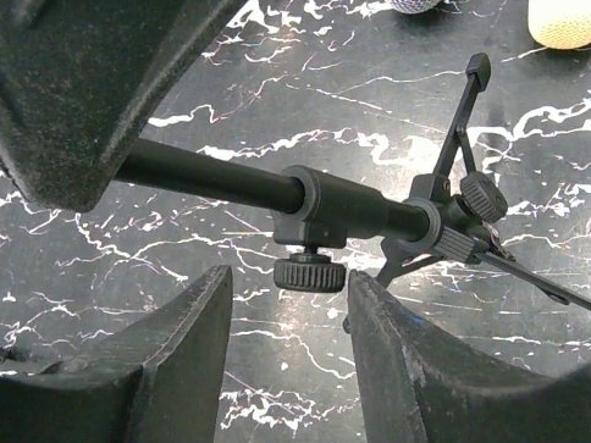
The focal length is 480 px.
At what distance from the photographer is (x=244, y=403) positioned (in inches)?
12.85

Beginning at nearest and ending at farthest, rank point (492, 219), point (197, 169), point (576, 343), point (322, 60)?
point (197, 169), point (492, 219), point (576, 343), point (322, 60)

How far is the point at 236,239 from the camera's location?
35.7cm

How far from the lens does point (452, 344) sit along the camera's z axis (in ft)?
0.29

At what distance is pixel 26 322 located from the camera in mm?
423

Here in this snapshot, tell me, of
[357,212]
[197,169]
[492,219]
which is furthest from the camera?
[492,219]

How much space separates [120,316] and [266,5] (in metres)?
0.28

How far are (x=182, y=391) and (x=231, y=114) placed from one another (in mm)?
329

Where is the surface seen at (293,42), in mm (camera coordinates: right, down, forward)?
(-2, -141, 376)

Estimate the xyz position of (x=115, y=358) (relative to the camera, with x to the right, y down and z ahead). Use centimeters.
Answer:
(-2.9, 2.2, 7.7)

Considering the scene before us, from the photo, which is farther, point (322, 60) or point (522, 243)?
point (322, 60)

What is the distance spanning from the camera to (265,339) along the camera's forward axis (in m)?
0.33

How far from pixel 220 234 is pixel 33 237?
0.20 meters

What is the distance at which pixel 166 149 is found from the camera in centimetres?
10.6

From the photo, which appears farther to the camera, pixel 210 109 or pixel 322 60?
pixel 210 109

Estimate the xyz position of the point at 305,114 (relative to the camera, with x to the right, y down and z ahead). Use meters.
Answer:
(0.008, -0.080, 0.358)

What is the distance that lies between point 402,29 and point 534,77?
0.10m

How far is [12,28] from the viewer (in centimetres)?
6.6

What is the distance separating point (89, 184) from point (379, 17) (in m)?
0.32

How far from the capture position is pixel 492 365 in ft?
0.25

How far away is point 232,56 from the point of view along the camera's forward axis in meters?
0.40

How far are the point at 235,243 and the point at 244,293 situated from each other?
3.8 centimetres

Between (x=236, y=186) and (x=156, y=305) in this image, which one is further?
(x=156, y=305)
